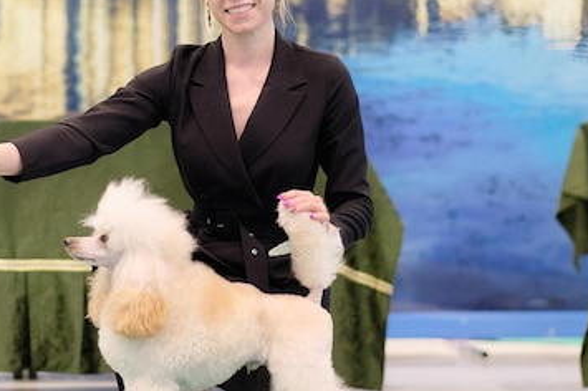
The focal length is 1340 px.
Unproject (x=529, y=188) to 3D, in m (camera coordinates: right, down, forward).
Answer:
(1.15, -0.04, 6.67)

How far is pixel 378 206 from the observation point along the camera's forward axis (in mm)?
4319

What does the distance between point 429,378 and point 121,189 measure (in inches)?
101

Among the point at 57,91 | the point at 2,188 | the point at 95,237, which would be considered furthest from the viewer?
the point at 57,91

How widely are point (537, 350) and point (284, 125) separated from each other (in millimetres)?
3303

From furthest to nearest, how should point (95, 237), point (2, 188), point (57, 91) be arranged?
point (57, 91), point (2, 188), point (95, 237)

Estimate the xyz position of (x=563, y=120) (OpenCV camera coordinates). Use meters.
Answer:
(1.32, -0.37, 6.68)

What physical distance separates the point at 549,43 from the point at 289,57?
152 inches

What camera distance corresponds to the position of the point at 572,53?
22.1 ft

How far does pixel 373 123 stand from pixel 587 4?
4.08ft

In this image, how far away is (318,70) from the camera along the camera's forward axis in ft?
10.2

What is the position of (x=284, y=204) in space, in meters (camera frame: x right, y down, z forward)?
(-0.02, 0.02, 2.74)

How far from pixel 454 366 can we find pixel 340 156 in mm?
2576

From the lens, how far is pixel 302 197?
8.98 feet

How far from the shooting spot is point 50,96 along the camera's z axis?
21.4 feet

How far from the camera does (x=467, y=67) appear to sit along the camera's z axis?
21.9 feet

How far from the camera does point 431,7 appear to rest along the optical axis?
6717 mm

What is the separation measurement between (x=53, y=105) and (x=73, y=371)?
2.59 m

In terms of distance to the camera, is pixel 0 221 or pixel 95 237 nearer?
pixel 95 237

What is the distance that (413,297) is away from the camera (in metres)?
6.64

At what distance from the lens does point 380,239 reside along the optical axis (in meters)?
4.31

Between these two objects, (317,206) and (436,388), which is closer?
(317,206)

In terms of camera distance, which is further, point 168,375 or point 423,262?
point 423,262
